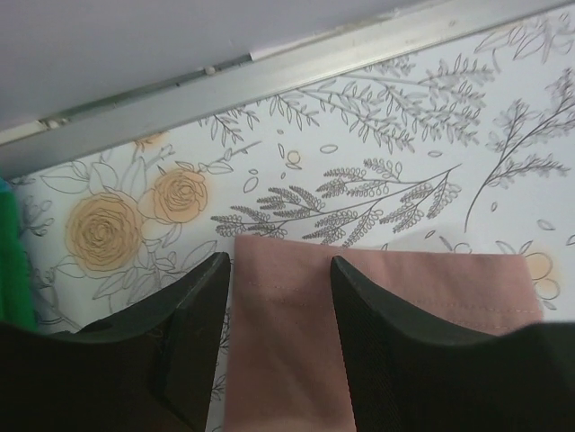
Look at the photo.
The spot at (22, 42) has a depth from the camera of 14.1cm.
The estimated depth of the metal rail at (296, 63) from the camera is 17.5cm.
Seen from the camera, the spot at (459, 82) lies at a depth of 16.0cm.
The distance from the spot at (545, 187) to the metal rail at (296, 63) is 12.7cm.
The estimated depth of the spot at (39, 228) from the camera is 17.1cm.
